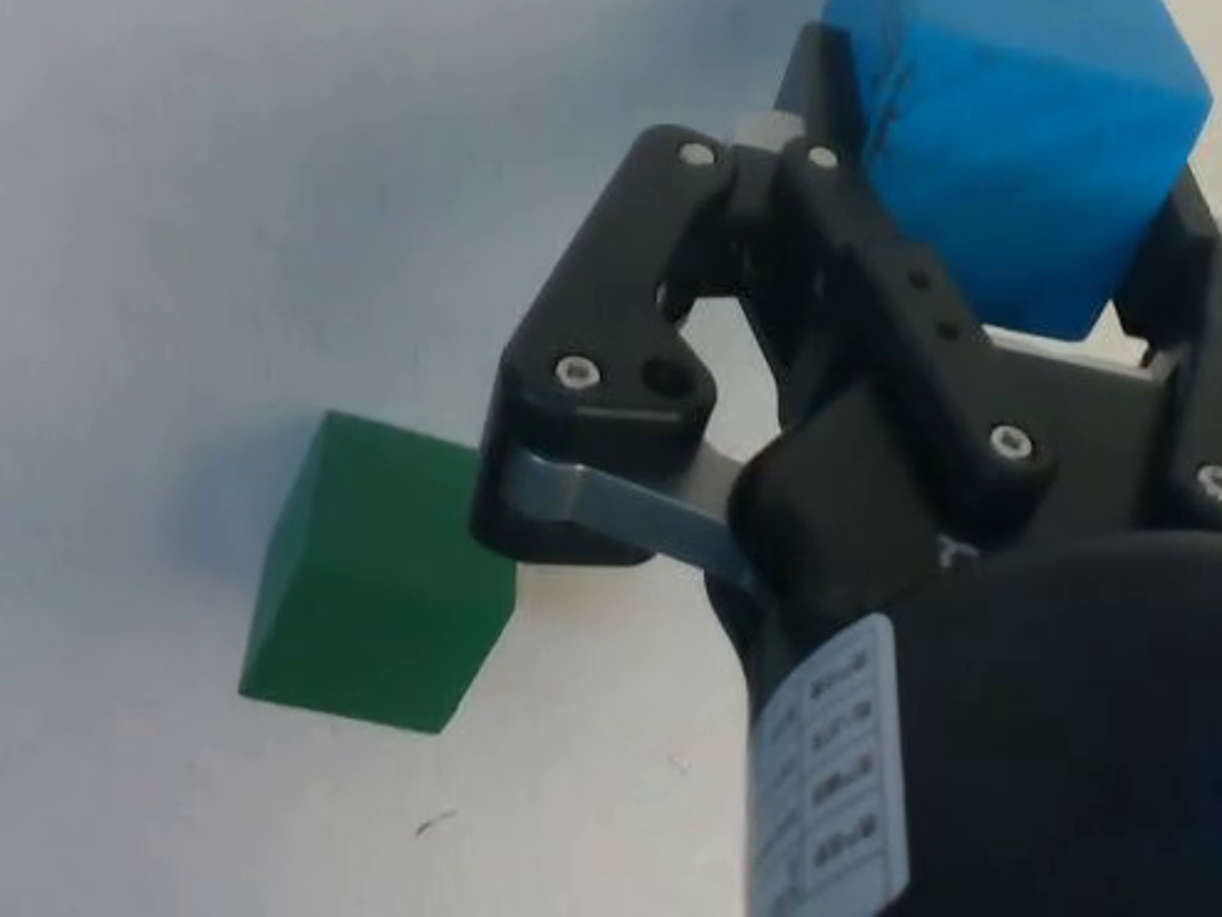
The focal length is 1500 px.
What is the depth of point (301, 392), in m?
0.361
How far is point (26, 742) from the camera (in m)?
0.428
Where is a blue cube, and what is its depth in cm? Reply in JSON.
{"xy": [1034, 92], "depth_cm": 19.2}
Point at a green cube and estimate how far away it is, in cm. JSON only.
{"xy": [380, 618], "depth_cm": 34.0}
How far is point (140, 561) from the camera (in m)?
0.390
